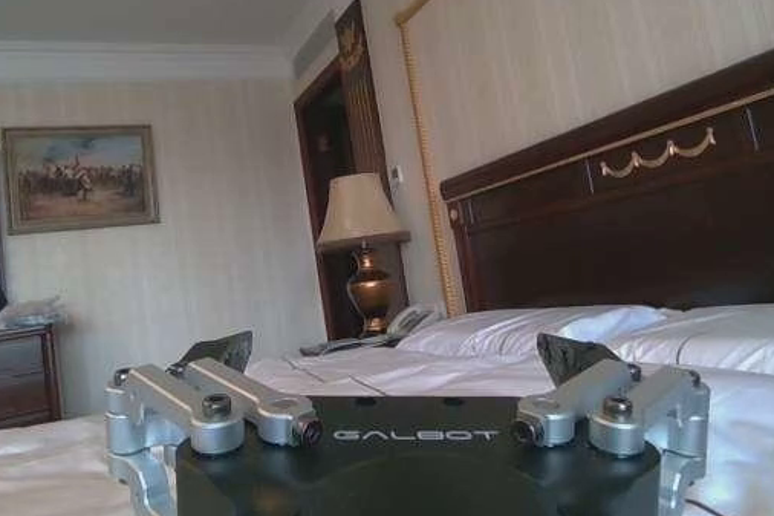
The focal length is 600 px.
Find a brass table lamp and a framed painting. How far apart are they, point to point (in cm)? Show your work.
Brass table lamp: pixel (361, 218), depth ≈ 265.1 cm
Framed painting: pixel (72, 178), depth ≈ 350.0 cm
Offset in the image plane ≈ 171.5 cm
Depth offset = 350.0 - 265.1 = 84.9 cm
Straight-line distance = sqrt(offset in the image plane^2 + depth offset^2) = sqrt(171.5^2 + 84.9^2) = 191.4 cm
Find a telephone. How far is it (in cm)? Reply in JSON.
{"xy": [415, 316], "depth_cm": 241.9}
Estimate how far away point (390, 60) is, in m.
2.85
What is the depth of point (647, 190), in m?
1.54
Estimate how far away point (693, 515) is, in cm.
45.1
